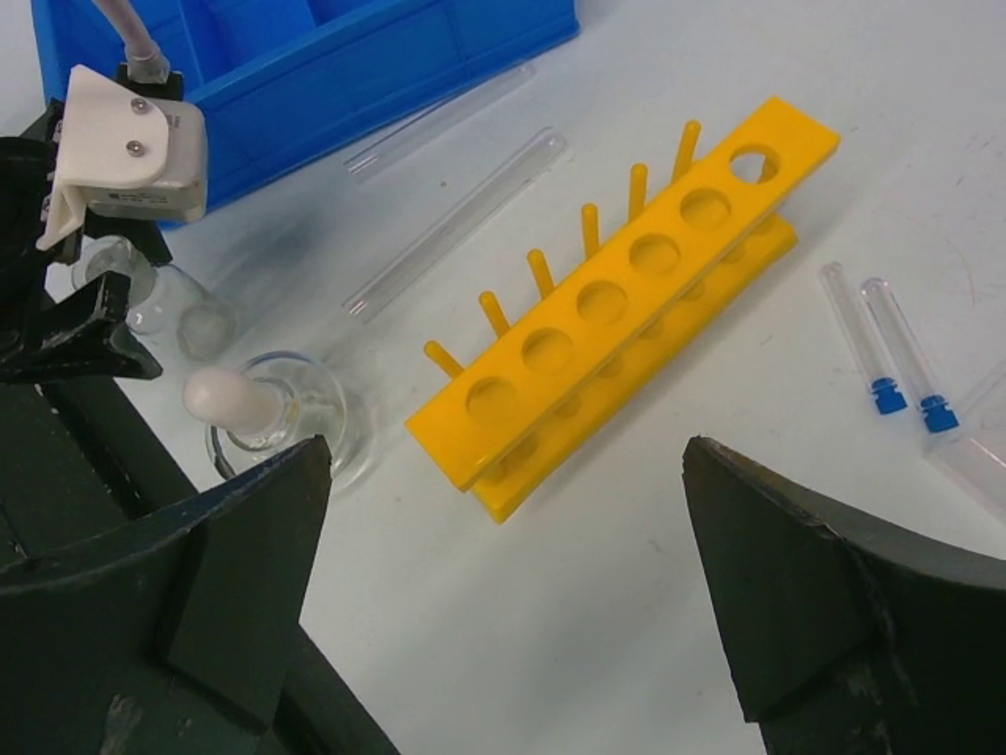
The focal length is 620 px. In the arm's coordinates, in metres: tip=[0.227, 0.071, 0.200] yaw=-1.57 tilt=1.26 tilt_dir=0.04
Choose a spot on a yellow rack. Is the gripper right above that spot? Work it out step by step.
Yellow rack: at (629, 277)
Spot straight below the gripper: (563, 541)
Gap right in the picture ≈ 0.040 m
Gap up in the picture ≈ 0.101 m
Picture right, in the arm's axes = (cos(yaw), sin(yaw)) = (cos(-1.57), sin(-1.57)) = (0.001, -1.000)
Picture up, in the arm's axes = (-sin(yaw), cos(yaw)) = (1.000, 0.001)
Move = gap right × picture right + gap up × picture up = 0.040 × (0.001, -1.000) + 0.101 × (1.000, 0.001) = (0.101, -0.040) m
Target = tip + move = (0.227, 0.071) + (0.101, -0.040) = (0.328, 0.031) m
Distance to move = √(0.101² + (-0.040)²) = 0.109 m
Lined up (within 0.02 m)? 0.109 ≥ 0.02, so no
